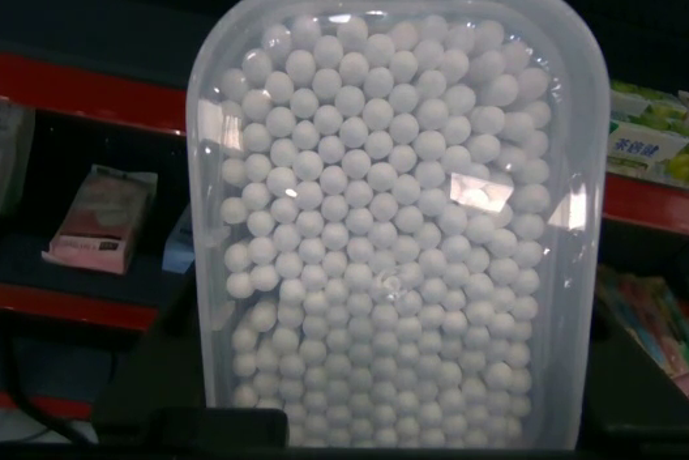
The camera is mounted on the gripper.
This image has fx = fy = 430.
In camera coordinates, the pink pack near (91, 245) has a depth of 0.67m.
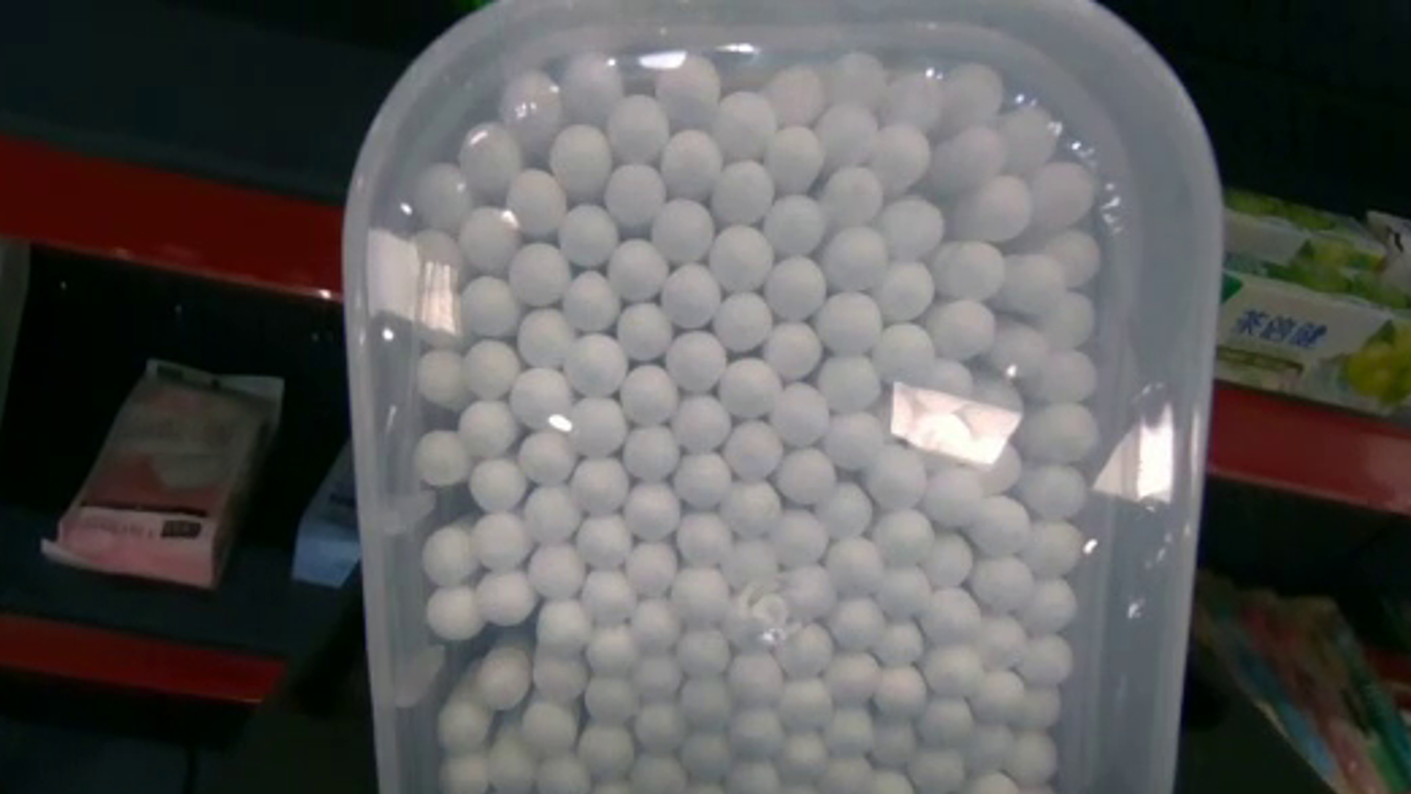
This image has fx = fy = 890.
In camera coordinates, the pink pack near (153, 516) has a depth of 0.68m.
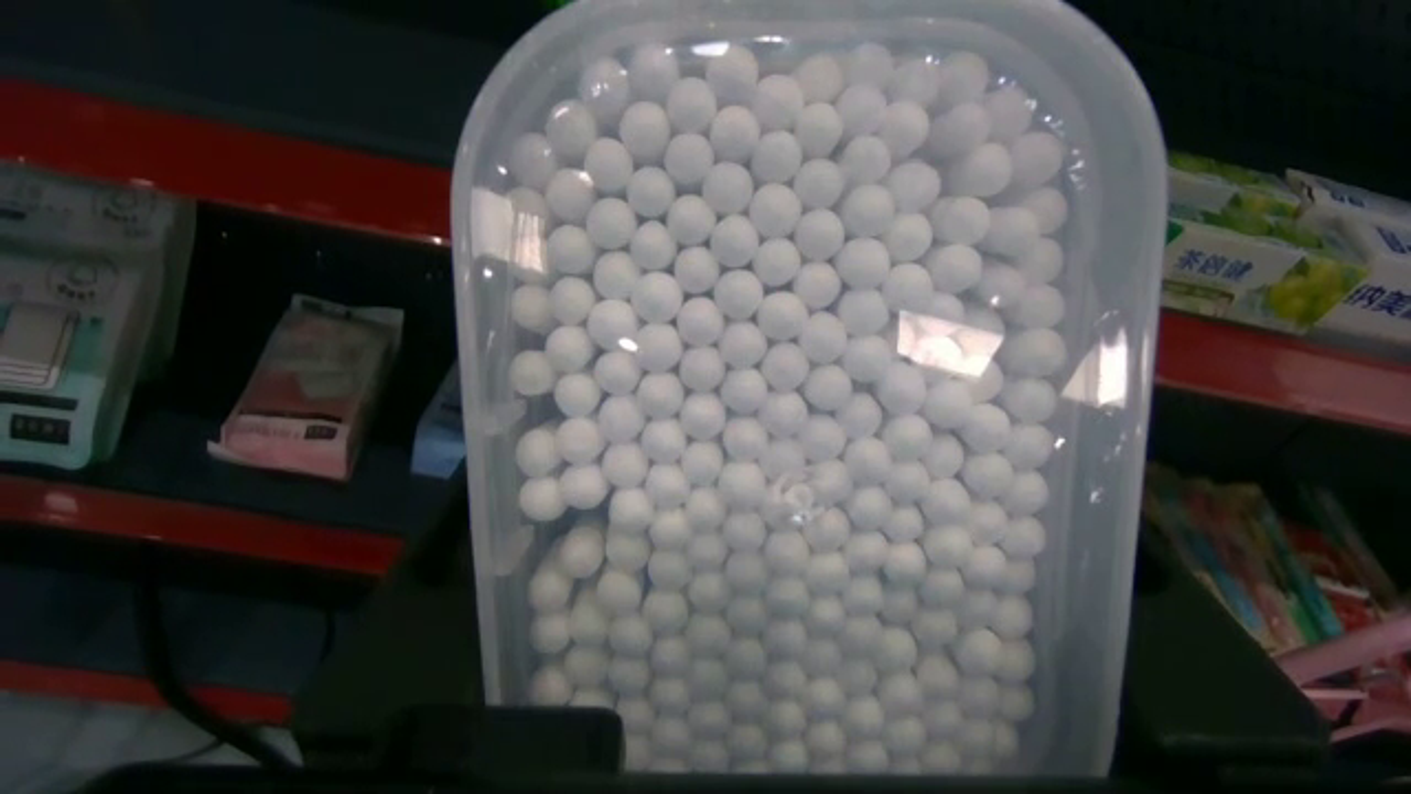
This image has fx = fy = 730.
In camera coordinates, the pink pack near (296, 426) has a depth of 0.68m.
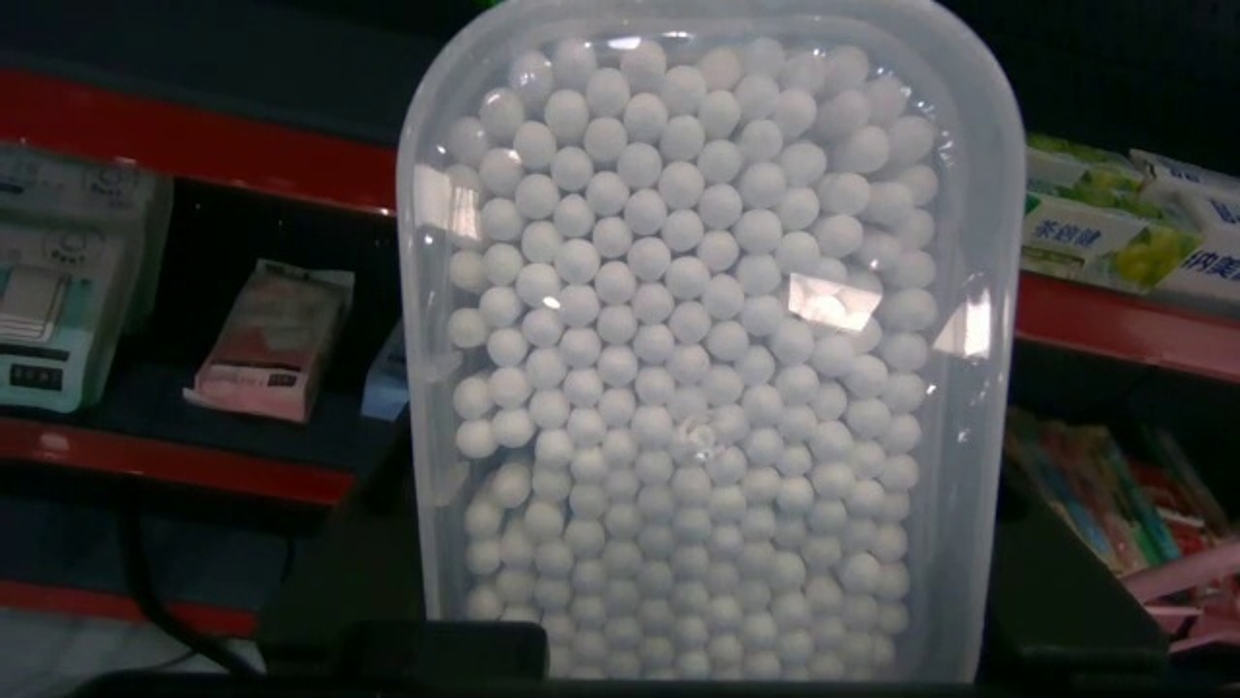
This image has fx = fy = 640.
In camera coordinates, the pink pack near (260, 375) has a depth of 0.68m.
